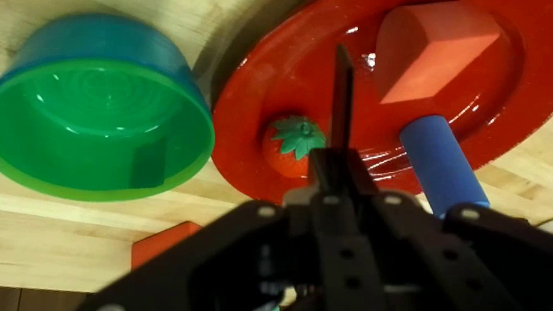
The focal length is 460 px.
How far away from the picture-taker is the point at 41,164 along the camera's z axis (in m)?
0.266

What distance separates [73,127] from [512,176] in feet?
1.386

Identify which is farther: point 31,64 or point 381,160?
point 381,160

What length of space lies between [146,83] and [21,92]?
6.9cm

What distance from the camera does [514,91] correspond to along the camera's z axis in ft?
1.105

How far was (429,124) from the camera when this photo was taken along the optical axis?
350 millimetres

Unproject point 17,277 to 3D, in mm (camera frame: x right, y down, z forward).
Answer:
(-267, 125, 465)

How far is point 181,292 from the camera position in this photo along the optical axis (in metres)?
0.090

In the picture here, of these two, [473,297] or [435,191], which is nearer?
[473,297]

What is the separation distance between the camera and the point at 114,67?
20.0cm

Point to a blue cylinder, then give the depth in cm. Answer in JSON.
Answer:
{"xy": [441, 165], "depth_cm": 33.2}

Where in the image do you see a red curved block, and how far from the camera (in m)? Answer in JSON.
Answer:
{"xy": [435, 53], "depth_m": 0.232}

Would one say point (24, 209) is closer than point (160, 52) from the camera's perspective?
No

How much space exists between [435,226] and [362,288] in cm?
4.0

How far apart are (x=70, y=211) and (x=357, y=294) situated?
0.355m

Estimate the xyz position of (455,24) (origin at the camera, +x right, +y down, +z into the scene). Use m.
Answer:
(0.091, -0.067, 0.233)

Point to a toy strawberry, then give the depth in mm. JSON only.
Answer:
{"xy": [286, 155], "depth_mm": 351}

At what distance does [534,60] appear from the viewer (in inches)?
12.12

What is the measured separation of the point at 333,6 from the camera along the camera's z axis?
231 millimetres

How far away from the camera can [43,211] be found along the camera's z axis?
37.8 centimetres
